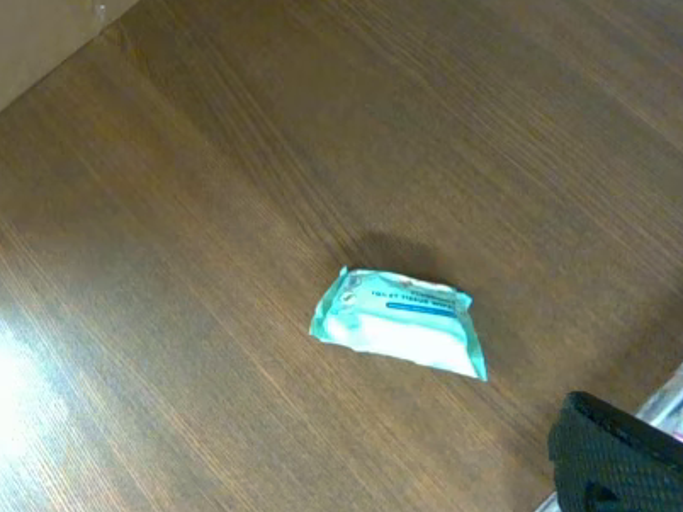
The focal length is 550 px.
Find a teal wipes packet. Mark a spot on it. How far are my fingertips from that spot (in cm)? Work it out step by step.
Where the fingertips would meet: at (279, 426), depth ≈ 9.5 cm
Teal wipes packet: at (395, 315), depth ≈ 38.8 cm
Forward = object depth − fingertip depth = 38.8 − 9.5 = 29.3 cm
Right of the fingertips ≈ 7.8 cm
Down from the fingertips ≈ 2.6 cm
Distance = √(forward² + right² + down²) = √(29.3² + 7.8² + 2.6²) = 30.4 cm
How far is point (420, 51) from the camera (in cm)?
50.3
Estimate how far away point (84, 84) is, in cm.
52.8
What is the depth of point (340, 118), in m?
0.491
